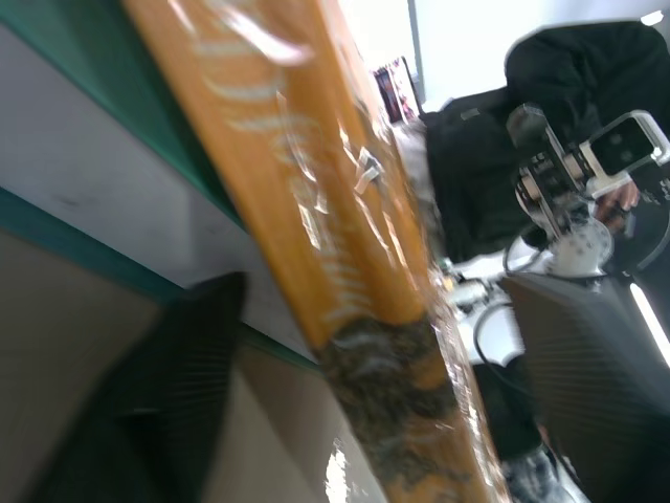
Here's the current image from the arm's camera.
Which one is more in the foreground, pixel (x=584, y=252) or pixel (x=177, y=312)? pixel (x=177, y=312)
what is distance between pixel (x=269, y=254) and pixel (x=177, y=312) ~0.8 in
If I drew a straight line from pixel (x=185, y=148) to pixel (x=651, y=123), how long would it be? ~17.9 in
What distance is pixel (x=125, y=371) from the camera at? ~2.6 in
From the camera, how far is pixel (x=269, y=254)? ~2.9 in
